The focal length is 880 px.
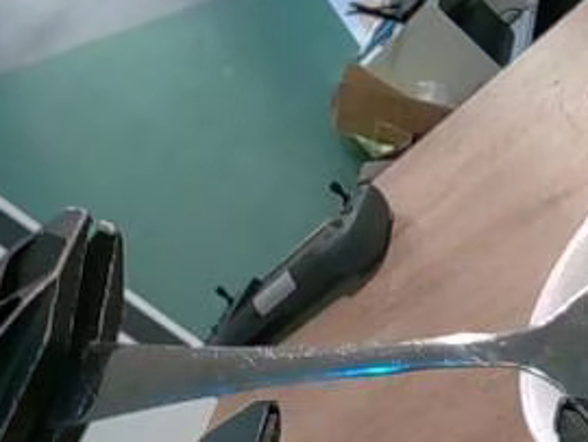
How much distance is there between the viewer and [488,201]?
0.519 m

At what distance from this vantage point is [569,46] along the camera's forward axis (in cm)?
57.3

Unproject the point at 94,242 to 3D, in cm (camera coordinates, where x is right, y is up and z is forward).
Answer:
(-3.7, -0.4, 16.7)

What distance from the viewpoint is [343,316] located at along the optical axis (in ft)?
1.984

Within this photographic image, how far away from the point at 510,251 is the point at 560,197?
0.122 feet

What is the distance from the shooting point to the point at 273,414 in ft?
0.314

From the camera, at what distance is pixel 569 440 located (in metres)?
0.103

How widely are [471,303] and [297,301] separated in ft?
0.770

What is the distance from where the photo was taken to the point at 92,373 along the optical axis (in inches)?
6.13

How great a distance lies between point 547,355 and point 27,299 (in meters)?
0.099

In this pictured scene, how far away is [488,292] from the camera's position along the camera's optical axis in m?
0.439

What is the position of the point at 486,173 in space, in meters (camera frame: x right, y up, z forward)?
(0.121, 0.029, 0.551)

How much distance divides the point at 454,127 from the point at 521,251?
0.806 feet

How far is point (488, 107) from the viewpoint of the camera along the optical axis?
632 millimetres

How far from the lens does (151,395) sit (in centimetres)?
15.2

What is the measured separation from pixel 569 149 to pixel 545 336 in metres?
0.323

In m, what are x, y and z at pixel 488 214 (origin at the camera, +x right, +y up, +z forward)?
(0.113, 0.003, 0.507)
